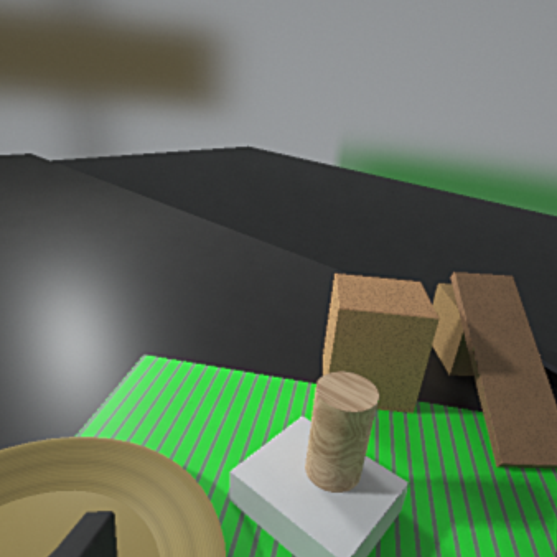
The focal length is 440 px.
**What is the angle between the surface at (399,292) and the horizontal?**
approx. 0°

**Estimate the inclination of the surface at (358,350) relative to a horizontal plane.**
approx. 90°

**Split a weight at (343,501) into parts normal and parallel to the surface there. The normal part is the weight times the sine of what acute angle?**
approx. 89°

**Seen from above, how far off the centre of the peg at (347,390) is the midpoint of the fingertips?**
approx. 120mm

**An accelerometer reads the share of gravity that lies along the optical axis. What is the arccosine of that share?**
approx. 66°

